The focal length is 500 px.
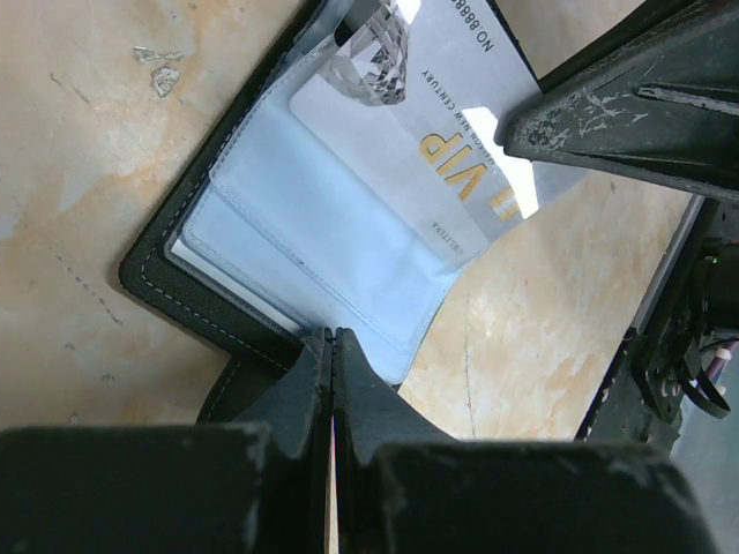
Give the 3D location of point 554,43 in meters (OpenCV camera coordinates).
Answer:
(0.083, -0.105, 0.229)

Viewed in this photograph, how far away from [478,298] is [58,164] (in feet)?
0.524

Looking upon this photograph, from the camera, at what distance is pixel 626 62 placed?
5.27 inches

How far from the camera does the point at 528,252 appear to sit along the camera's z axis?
0.766 ft

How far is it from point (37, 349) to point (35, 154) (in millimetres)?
43

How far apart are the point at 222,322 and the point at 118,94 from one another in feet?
0.199

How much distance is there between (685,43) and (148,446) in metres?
0.155

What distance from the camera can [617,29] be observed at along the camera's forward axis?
0.465 feet

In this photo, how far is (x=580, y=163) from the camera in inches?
6.02

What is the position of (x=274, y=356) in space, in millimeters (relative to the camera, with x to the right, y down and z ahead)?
(-27, 22, 139)

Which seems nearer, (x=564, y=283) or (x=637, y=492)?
(x=637, y=492)

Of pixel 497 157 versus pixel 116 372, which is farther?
pixel 497 157

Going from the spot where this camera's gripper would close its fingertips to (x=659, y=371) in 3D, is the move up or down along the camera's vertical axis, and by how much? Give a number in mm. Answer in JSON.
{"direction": "down", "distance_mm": 40}

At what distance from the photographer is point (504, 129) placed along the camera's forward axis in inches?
5.85

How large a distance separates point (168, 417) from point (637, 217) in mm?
287

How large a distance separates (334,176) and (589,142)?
0.074 m

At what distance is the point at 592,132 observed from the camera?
0.479 feet

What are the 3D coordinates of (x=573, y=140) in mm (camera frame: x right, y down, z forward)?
(58, -39, 147)

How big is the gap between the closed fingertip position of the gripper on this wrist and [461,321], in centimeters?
7.4

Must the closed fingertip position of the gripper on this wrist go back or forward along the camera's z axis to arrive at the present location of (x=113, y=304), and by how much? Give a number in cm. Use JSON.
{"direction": "back", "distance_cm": 3.4}

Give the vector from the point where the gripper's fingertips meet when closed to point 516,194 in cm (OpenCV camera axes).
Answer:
(5.8, -4.6, 1.5)

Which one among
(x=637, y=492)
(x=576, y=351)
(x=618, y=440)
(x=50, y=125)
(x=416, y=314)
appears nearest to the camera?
(x=637, y=492)

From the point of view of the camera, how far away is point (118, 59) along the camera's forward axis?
0.363ft

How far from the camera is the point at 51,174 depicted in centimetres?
10.4

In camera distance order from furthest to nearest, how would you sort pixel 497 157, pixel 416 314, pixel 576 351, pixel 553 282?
pixel 576 351, pixel 553 282, pixel 416 314, pixel 497 157

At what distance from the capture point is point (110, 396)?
0.117 meters

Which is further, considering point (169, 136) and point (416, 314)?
point (416, 314)
